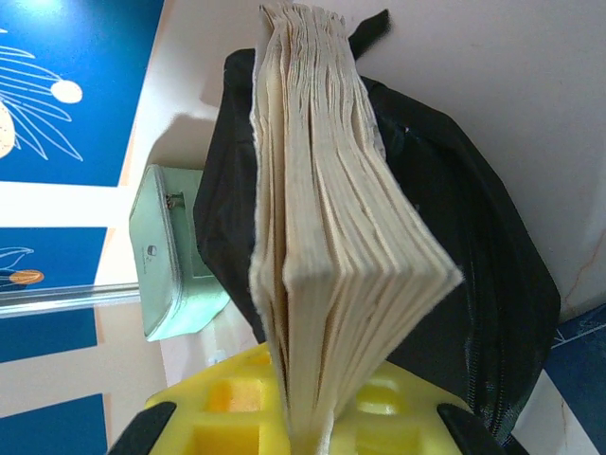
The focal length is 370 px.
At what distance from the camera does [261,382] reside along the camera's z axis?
71mm

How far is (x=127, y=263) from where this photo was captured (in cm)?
88.1

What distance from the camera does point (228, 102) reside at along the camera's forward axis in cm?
40.5

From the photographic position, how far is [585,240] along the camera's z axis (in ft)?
0.686

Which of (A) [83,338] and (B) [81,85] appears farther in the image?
(A) [83,338]

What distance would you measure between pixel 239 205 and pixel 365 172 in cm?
33.0

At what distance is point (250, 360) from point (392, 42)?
0.320 meters

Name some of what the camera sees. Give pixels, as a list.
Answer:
- bag [473, 285]

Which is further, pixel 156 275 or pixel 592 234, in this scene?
pixel 156 275

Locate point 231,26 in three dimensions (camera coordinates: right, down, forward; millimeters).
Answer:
(-92, -266, 488)

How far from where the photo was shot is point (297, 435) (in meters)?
0.062

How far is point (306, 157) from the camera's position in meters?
0.065

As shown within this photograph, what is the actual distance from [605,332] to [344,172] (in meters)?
0.214

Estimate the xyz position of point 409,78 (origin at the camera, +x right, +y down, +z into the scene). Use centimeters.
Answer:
(9.0, -12.4, 30.7)

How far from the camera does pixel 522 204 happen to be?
23.7 cm

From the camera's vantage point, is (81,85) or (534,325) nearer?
(534,325)

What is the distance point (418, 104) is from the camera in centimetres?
22.8

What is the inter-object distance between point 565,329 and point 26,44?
1.899 ft
